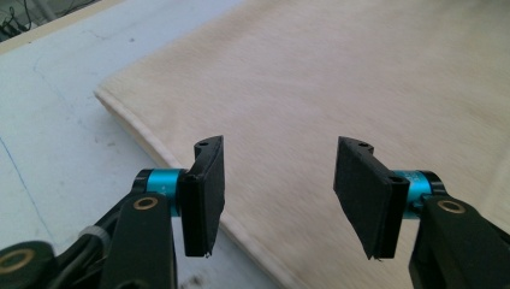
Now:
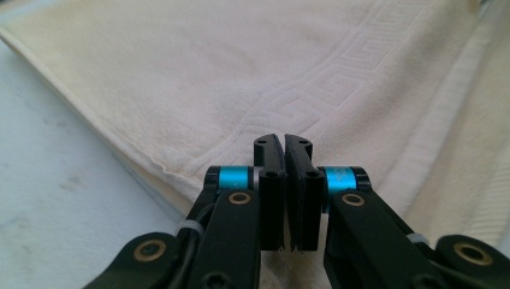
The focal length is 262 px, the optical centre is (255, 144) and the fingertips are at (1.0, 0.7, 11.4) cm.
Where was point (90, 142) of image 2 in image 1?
[141, 164]
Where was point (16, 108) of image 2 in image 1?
[69, 125]
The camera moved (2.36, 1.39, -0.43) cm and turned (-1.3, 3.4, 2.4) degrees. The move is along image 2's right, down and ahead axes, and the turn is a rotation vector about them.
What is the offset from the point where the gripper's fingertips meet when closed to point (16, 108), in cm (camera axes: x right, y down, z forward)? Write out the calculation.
Same point in image 1: (69, 125)
Lens distortion: small
Without the rotation = (69, 125) rotated by (1.3, -3.4, -2.4) degrees = (43, 127)
Parallax in x = 43 - 16 = 27 px
Pixels from centre = 43 - 255 = -212 px
Depth = (focal length * move right - pixels from centre * move ahead) / parallax = (262 * 2.36 - (-212) * (-0.43)) / 27 = (618.32 - 91.16) / 27 = 527.16 / 27 = 19.5 cm
Right of the camera ~ -18.0 cm
Down from the camera ~ -2.7 cm
From the fingertips = (right, down, depth) - fingertips = (-18.0, -2.7, 19.5) - (1.0, 0.7, 11.4) = (-19.0, -3.4, 8.1) cm
Would the fingertips close on that exact spot? no
